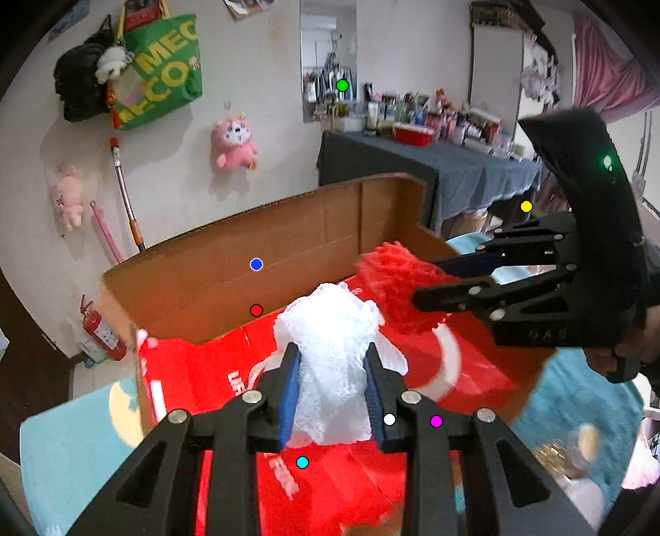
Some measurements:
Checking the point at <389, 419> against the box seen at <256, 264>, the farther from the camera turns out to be the box seen at <256, 264>.
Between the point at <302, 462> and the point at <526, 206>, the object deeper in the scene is the point at <526, 206>.
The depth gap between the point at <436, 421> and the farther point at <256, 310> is 233 mm.
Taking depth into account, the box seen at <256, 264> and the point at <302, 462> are 198 mm apart.
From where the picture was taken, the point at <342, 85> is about 925 mm away.
